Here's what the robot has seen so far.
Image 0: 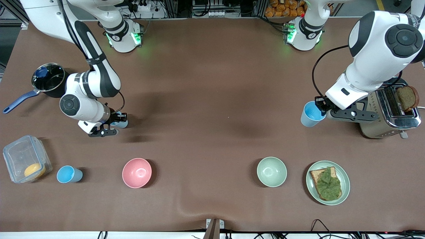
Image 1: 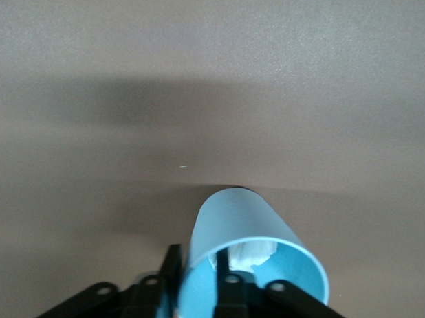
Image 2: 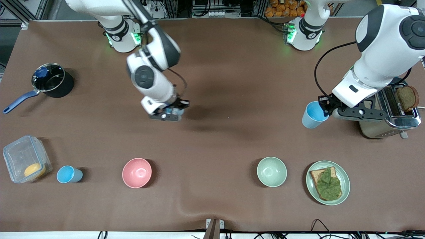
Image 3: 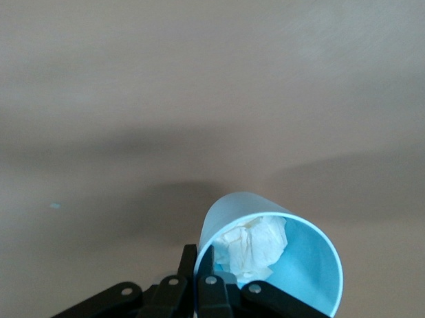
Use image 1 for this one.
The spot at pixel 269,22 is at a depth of 16.2cm.
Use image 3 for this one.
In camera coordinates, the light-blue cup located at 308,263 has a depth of 16.6cm.
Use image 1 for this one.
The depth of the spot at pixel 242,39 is 16.6cm.
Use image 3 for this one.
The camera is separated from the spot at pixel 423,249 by 27.7cm.
